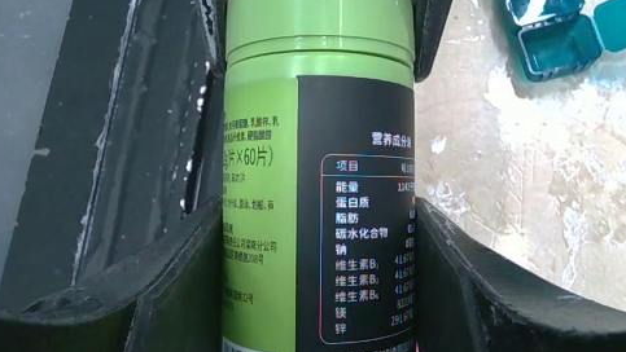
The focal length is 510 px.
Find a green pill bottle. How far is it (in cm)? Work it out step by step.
Position in the image: (319, 166)
Edge pixels: (223, 210), (414, 210)
Apparent size = 414 - 223 = 191 px
Actual size ≈ 4.5 cm
Distance = focal length × actual size / apparent size = 510 × 4.5 / 191 = 12.0 cm
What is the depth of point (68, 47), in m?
0.347
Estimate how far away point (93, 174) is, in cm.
32.2
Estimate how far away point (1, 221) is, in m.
0.325
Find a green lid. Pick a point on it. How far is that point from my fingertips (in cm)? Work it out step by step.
Where the fingertips would meet: pixel (320, 209), depth ≈ 14.9 cm
Green lid: pixel (298, 11), depth ≈ 11.4 cm
Forward = object depth - fingertip depth = 11.4 - 14.9 = -3.5 cm
Right of the fingertips ≈ -0.5 cm
Down from the fingertips ≈ -4.8 cm
Straight-line distance = √(forward² + right² + down²) = √((-3.5)² + (-0.5)² + (-4.8)²) = 6.0 cm
